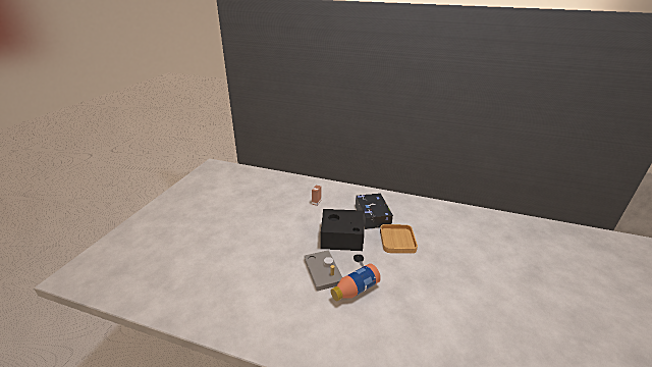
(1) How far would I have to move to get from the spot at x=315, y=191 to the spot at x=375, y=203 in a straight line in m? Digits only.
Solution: 0.193
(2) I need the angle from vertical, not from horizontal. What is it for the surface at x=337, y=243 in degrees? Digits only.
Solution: 0
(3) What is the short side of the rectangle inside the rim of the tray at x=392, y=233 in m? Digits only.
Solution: 0.086
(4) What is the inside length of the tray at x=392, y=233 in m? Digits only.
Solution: 0.099
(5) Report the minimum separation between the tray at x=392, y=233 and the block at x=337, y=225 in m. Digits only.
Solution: 0.054
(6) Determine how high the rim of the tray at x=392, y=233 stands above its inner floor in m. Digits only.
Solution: 0.014
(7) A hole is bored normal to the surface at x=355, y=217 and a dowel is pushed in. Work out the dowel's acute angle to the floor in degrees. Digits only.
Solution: 90
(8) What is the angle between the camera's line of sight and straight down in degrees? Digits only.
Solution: 59
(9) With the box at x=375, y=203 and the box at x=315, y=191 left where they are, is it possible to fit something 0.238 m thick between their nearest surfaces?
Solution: No.
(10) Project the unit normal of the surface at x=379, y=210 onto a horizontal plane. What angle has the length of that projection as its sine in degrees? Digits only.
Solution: 1
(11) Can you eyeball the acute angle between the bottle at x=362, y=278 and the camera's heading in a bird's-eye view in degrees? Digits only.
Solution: 54
